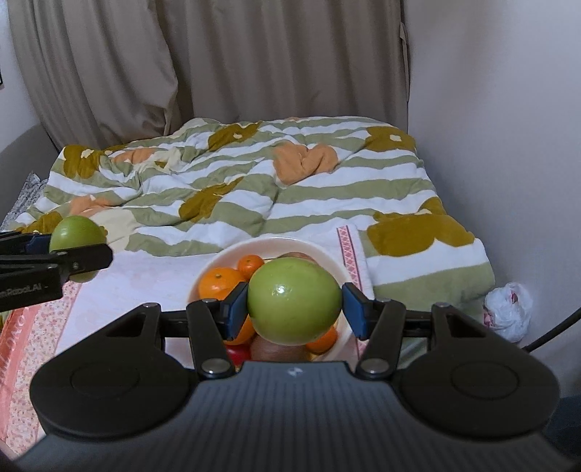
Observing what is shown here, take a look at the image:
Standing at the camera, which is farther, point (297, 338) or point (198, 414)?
point (297, 338)

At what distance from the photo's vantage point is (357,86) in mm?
1254

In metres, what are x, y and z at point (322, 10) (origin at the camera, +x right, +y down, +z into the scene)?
(0.131, -0.969, 0.954)

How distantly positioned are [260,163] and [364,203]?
34.7 cm

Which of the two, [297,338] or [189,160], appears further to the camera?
[189,160]

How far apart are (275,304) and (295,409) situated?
7.6 cm

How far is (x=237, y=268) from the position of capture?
33.7 cm

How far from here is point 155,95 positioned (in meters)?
1.093

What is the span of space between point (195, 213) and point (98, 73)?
106.6 centimetres

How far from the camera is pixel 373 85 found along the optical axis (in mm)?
1230

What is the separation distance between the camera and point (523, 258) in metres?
0.508

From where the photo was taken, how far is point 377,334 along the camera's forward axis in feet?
0.241

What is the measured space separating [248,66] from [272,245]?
1.150m

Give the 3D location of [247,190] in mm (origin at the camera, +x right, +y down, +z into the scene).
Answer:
(-133, -93, 769)

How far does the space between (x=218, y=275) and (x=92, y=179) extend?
998 mm

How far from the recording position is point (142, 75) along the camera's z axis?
3.371 ft

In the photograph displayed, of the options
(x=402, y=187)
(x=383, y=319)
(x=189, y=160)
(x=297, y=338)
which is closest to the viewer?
(x=383, y=319)

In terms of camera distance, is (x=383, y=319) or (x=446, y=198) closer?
(x=383, y=319)

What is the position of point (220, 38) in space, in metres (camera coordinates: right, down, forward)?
(-0.352, -0.891, 1.059)

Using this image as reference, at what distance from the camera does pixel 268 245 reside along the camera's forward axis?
0.363 meters

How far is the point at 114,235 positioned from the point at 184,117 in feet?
2.762

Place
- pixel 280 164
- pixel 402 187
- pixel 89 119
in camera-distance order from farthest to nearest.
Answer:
1. pixel 89 119
2. pixel 280 164
3. pixel 402 187

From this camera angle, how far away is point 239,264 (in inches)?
13.32
